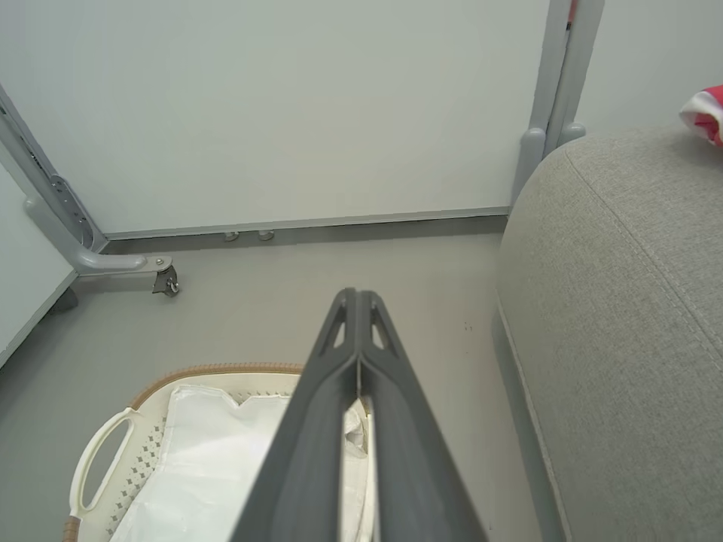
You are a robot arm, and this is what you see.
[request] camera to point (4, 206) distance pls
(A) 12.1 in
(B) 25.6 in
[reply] (B)
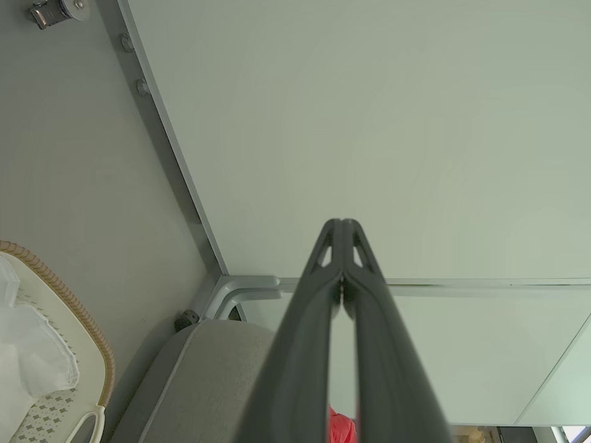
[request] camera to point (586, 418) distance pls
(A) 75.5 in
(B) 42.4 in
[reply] (B)
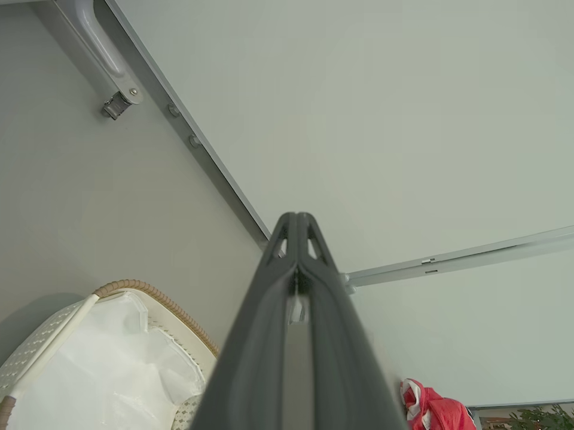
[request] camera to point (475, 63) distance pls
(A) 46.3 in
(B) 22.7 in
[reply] (B)
